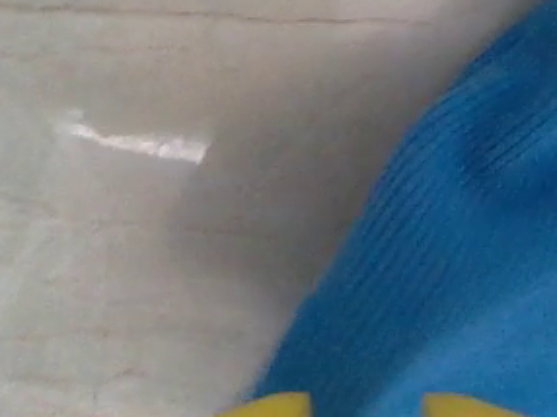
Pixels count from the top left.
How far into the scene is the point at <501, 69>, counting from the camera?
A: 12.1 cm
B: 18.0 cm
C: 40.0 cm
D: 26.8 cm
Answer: A
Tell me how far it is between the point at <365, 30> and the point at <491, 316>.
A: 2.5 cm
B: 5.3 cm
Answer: B
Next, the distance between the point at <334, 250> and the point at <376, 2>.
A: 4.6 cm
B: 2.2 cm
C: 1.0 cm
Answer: A
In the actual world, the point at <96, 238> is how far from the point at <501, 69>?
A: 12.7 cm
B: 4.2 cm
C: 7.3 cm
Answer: C
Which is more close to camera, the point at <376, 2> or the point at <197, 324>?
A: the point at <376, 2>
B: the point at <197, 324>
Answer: A
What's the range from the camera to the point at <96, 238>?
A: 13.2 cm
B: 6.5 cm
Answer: A
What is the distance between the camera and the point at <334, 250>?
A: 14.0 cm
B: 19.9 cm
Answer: A
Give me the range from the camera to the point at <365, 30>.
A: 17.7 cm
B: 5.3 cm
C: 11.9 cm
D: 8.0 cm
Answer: C
